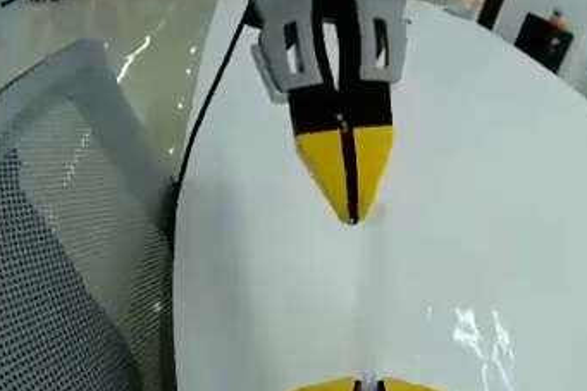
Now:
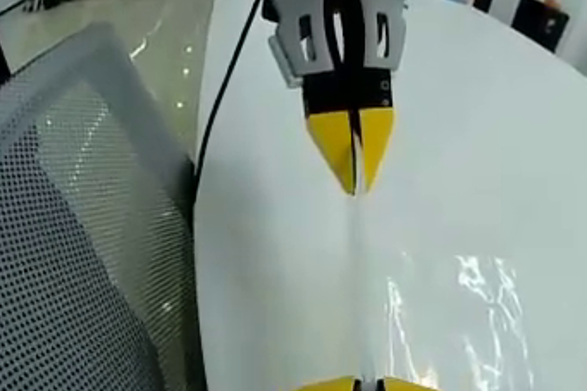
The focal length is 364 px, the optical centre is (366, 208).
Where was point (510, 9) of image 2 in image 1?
[514, 26]
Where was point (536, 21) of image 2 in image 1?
[540, 40]
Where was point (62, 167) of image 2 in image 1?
[46, 186]
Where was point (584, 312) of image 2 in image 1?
[565, 350]
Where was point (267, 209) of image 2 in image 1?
[249, 233]
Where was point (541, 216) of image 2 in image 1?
[529, 248]
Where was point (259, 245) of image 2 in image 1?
[238, 271]
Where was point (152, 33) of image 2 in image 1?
[156, 32]
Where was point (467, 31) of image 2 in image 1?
[470, 48]
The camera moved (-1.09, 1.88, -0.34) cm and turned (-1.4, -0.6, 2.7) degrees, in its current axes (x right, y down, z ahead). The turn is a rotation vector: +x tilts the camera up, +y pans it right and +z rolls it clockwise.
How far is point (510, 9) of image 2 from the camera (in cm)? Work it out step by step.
In image 1: (514, 26)
Lens distortion: too large to triangulate
Depth ≈ 252.2 cm
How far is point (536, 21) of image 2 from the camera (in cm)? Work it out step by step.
In image 1: (540, 40)
Lens distortion: too large to triangulate
Depth ≈ 220.9 cm
